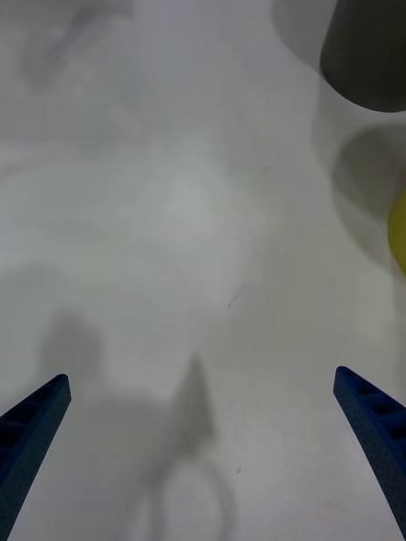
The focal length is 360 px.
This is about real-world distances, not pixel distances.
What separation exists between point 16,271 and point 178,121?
24.9cm

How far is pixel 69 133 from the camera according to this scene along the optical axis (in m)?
0.402

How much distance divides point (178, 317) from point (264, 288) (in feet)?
0.294

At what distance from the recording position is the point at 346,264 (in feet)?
1.256

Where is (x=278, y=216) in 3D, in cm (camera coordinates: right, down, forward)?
(8.2, -5.9, 39.4)

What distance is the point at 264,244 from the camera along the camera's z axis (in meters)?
0.378

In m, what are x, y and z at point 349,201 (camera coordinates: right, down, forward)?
(0.168, -0.079, 0.416)

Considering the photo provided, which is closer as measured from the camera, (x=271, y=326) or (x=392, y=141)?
(x=271, y=326)

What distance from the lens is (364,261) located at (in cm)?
38.8

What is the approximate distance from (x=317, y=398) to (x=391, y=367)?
8.4 centimetres

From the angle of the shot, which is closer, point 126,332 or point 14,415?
point 14,415

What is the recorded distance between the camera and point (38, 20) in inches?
18.67

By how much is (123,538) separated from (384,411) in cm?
23.4

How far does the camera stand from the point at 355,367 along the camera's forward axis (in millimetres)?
340

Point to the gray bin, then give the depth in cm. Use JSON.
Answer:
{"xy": [377, 42], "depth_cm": 41.0}

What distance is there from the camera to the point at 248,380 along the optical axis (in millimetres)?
322

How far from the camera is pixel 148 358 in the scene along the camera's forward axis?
31.5 cm
